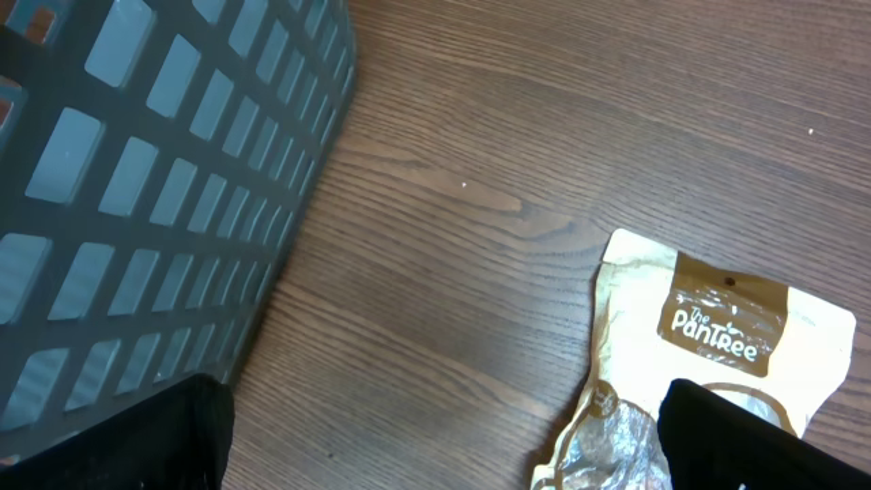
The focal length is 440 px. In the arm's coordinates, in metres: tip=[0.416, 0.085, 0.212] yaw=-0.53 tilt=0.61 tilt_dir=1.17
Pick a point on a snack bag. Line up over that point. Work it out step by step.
Snack bag: at (715, 327)
Going straight down, the gripper lands at: (463, 339)
Gap right in the picture ≈ 0.158 m
Gap up in the picture ≈ 0.010 m
Picture right, in the arm's axes = (cos(yaw), sin(yaw)) = (cos(-0.53), sin(-0.53)) = (0.863, -0.506)
Picture up, in the arm's axes = (-sin(yaw), cos(yaw)) = (0.506, 0.863)
Move = gap right · picture right + gap up · picture up = 0.158 · (0.863, -0.506) + 0.010 · (0.506, 0.863) = (0.141, -0.071) m
Goal = tip + move = (0.416, 0.085) + (0.141, -0.071) = (0.557, 0.014) m
Length of the move = √(0.141² + (-0.071)²) = 0.158 m
Lined up before moving (within 0.02 m)? 0.158 ≥ 0.02, so no
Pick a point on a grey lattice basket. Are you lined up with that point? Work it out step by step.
Grey lattice basket: at (177, 97)
Going straight down, the gripper lands at: (463, 339)
Gap right in the picture ≈ -0.095 m
Gap up in the picture ≈ 0.093 m
Picture right, in the arm's axes = (cos(yaw), sin(yaw)) = (cos(-0.53), sin(-0.53)) = (0.863, -0.506)
Picture up, in the arm's axes = (-sin(yaw), cos(yaw)) = (0.506, 0.863)
Move = gap right · picture right + gap up · picture up = -0.095 · (0.863, -0.506) + 0.093 · (0.506, 0.863) = (-0.035, 0.128) m
Goal = tip + move = (0.416, 0.085) + (-0.035, 0.128) = (0.381, 0.213) m
Length of the move = √((-0.035)² + 0.128²) = 0.133 m
Lined up (within 0.02 m)? 0.133 ≥ 0.02, so no
